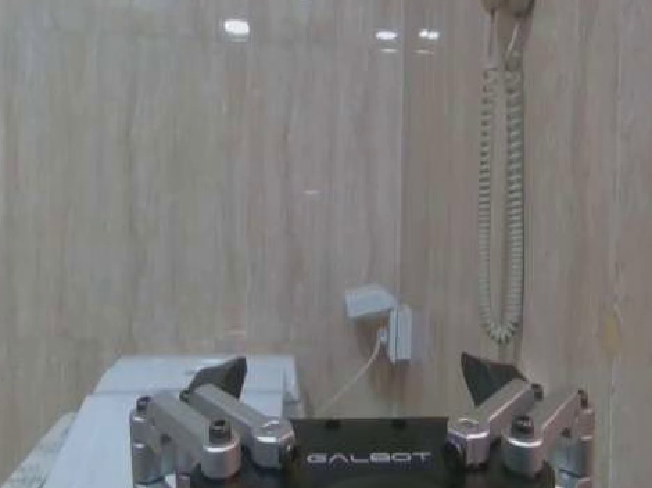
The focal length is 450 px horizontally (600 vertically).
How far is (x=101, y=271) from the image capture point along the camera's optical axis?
987 mm

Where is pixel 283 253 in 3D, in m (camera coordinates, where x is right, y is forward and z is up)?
(-0.093, 1.011, -0.013)

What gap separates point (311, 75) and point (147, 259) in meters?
0.471

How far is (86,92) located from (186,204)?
10.93 inches

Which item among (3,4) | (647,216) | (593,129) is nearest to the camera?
(647,216)

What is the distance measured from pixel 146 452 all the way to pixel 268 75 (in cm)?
90.4

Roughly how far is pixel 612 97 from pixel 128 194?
0.925 metres

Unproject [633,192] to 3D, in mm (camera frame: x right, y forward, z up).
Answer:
(204, 291, 26)

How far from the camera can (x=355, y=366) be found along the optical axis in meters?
1.034

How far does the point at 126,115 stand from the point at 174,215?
0.624 feet

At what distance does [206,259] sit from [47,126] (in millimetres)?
396

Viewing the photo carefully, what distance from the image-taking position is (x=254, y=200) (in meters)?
1.002

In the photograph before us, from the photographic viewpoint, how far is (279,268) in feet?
3.318

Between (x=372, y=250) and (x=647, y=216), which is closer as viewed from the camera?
(x=647, y=216)

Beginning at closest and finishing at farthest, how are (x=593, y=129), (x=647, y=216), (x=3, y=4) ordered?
(x=647, y=216) → (x=593, y=129) → (x=3, y=4)

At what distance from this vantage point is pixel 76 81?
97.5cm

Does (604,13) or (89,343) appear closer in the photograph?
(604,13)

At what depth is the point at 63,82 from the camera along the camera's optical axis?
38.34 inches

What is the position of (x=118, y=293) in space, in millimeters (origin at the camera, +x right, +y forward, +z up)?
(-449, 990, -79)

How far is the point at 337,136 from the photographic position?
1009mm

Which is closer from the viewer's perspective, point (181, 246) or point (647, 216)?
point (647, 216)

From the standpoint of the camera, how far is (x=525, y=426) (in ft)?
0.460

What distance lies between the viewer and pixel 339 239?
1019 mm
